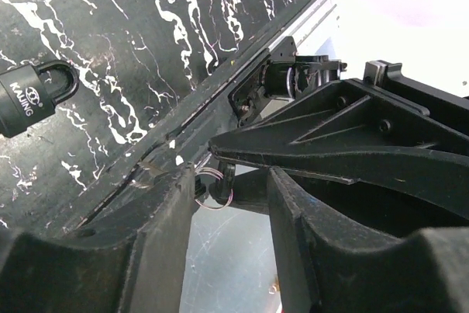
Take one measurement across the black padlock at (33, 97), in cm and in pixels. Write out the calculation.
Actual span ≈ 5.1 cm
Edges: (17, 68), (45, 117)
Span in the image = sqrt((45 - 17)^2 + (117 - 68)^2) = 56 px
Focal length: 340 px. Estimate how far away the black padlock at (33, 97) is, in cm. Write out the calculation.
Depth = focal length * actual span / span in the image = 340 * 5.1 / 56 = 31.0 cm
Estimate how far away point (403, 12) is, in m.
0.669
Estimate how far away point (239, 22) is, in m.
0.538
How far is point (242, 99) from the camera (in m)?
0.560
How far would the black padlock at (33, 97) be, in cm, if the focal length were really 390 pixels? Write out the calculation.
Depth = focal length * actual span / span in the image = 390 * 5.1 / 56 = 35.5 cm
